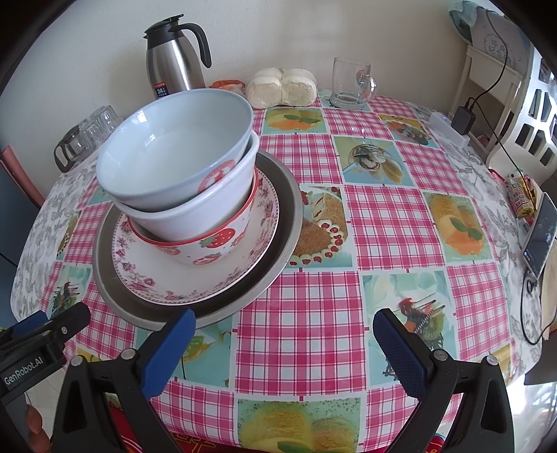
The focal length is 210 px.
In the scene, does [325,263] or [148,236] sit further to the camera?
[325,263]

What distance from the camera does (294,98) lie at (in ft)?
1.23

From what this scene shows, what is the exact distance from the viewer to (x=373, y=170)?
0.943 feet

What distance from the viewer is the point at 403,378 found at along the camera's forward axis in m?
0.07

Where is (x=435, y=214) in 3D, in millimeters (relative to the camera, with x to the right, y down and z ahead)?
(217, -44, 246)

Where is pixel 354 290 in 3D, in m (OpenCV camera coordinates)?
(0.073, 0.045, 0.207)

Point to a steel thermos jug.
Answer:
(174, 63)

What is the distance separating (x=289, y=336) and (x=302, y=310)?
2.8cm

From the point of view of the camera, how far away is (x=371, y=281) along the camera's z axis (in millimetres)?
210

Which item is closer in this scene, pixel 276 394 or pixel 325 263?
pixel 276 394

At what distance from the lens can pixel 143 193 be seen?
0.290 ft

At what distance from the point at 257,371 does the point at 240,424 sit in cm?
6.0

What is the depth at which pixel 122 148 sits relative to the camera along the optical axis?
0.376ft

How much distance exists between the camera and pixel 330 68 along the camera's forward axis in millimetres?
425

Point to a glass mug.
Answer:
[352, 84]

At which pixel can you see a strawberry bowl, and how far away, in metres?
(216,247), 0.153 metres

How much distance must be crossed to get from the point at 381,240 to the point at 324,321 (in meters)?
0.11

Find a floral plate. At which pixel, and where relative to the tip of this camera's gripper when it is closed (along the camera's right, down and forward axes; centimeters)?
(139, 275), offset (-13.9, -0.8, 4.4)

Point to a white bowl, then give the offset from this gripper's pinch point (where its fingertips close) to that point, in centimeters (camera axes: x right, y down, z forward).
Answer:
(195, 216), offset (-5.0, -5.3, -1.7)

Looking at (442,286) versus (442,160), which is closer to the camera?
(442,286)

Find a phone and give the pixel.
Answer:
[540, 240]

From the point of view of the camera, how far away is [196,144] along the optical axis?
14.0 centimetres
